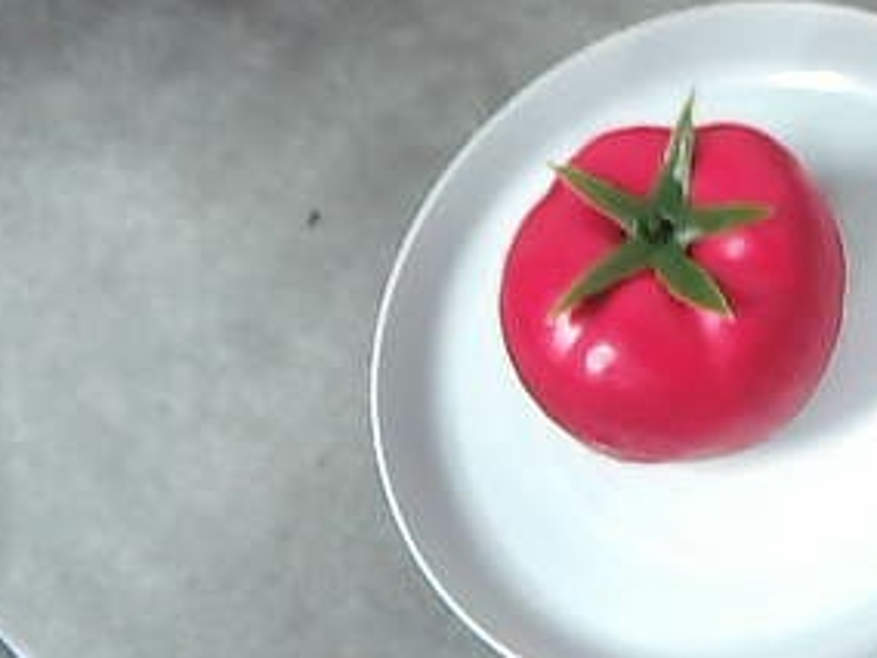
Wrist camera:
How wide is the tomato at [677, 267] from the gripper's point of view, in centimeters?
7.5
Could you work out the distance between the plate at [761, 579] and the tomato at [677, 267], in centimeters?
8.4
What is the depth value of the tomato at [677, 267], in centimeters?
29.4
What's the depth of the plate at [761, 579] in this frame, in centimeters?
33.3
